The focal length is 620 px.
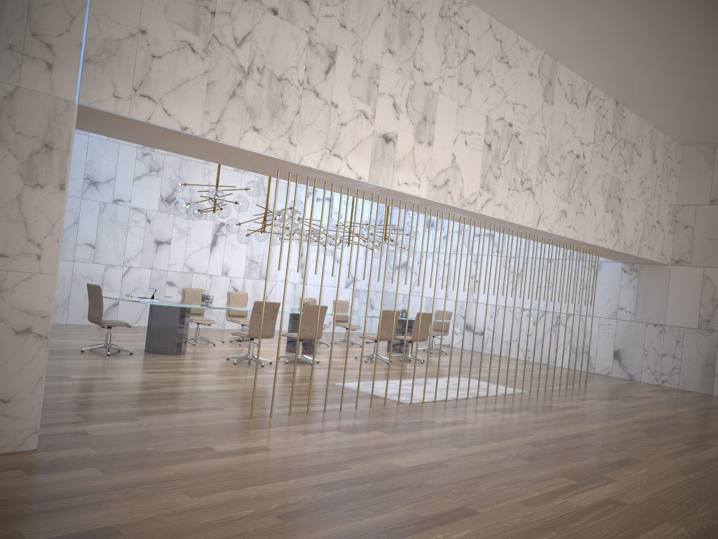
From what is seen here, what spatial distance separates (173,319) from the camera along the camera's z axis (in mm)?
9703

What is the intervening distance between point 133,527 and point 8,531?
1.95ft

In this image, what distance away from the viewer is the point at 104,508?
11.6 ft

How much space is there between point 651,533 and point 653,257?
919cm

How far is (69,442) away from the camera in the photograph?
4.68 metres

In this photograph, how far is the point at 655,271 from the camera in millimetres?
13105

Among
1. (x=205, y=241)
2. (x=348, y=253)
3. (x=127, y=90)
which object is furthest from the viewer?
(x=348, y=253)

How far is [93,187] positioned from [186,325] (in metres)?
4.35

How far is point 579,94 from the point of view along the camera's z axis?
9.72 meters

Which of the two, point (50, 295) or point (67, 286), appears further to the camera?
point (67, 286)

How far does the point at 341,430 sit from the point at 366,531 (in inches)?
94.1

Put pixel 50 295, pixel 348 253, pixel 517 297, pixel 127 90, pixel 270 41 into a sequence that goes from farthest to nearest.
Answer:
pixel 348 253, pixel 517 297, pixel 270 41, pixel 127 90, pixel 50 295

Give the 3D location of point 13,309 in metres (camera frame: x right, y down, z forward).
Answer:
(-2.37, 0.28, 4.28)

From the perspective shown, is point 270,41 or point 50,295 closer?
point 50,295

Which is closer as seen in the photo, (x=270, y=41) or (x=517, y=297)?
(x=270, y=41)

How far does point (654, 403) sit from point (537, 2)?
21.7 ft

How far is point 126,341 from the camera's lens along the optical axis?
10.7 metres

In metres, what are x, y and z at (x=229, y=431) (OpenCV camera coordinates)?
(-1.14, 1.43, 5.48)

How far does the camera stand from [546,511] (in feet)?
14.1

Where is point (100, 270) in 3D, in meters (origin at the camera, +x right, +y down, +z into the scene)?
(-5.26, 0.02, 12.65)

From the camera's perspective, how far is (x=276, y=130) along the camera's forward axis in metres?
5.72

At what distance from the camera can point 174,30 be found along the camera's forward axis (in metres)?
4.97

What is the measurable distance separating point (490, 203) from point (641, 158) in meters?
5.00
